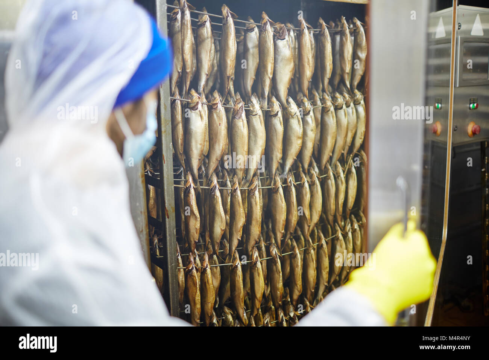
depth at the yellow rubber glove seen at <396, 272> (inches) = 31.5
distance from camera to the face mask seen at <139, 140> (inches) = 30.1
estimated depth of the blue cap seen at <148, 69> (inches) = 27.8
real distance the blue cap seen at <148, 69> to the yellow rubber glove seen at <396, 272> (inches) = 20.4
